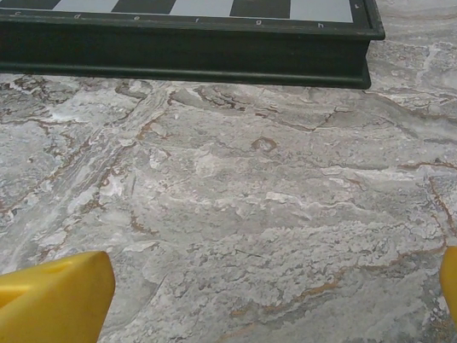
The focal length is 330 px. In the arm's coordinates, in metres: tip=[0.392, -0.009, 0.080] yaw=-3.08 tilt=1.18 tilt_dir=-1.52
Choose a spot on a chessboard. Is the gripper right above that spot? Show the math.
Chessboard: pixel (188, 45)
Spot straight below the gripper: (275, 323)
Error right in the picture: about -0.056 m
Error up in the picture: about 0.158 m
Picture right, in the arm's axes = (cos(yaw), sin(yaw)) = (cos(-3.08), sin(-3.08)) = (-0.998, -0.062)
Picture up, in the arm's axes = (-sin(yaw), cos(yaw)) = (0.062, -0.998)
Move = error right * picture right + error up * picture up = -0.056 * (-0.998, -0.062) + 0.158 * (0.062, -0.998) = (0.066, -0.154) m
Target = tip + move = (0.392, -0.009) + (0.066, -0.154) = (0.458, -0.163) m
Distance to move = sqrt(0.066^2 + (-0.154)^2) = 0.168 m
Lined up (within 0.02 m)? 0.168 >= 0.02, so no
